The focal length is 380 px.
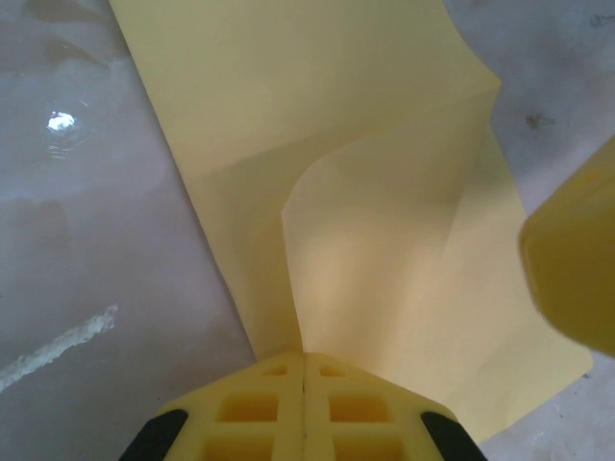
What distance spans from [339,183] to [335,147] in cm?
1.0

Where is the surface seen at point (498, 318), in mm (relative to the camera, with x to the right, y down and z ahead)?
(61, 26, 116)

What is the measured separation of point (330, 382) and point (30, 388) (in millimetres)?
63

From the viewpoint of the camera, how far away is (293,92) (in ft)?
0.330

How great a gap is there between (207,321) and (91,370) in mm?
27

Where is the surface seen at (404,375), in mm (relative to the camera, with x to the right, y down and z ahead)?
(29, 40, 105)

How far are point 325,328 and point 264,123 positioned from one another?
5.6cm

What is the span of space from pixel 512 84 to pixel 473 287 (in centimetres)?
7.0

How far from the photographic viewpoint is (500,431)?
11.4cm

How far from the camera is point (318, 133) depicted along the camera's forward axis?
0.102m

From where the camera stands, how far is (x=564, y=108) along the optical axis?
0.432ft

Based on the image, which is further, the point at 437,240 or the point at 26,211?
the point at 437,240

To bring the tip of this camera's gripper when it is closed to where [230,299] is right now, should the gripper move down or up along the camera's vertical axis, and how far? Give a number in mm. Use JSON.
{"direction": "up", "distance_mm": 18}

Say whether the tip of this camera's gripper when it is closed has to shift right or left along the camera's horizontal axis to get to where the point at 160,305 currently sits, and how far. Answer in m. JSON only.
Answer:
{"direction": "left", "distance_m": 0.033}

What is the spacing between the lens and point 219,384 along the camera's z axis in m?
0.074

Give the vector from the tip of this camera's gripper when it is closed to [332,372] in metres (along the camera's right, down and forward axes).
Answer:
(0.006, -0.004, -0.012)

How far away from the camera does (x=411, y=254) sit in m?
0.109

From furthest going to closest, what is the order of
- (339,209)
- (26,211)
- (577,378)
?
(577,378)
(339,209)
(26,211)

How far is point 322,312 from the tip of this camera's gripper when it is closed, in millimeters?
15

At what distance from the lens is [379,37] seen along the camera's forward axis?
0.361ft

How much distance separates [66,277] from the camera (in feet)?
0.270

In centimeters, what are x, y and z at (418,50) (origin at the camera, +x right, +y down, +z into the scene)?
(3.6, -5.6, 11.4)

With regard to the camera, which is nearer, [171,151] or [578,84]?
[171,151]

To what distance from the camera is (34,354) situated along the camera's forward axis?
3.13 inches

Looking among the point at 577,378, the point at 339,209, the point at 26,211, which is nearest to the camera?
the point at 26,211

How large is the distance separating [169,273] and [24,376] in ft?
0.117
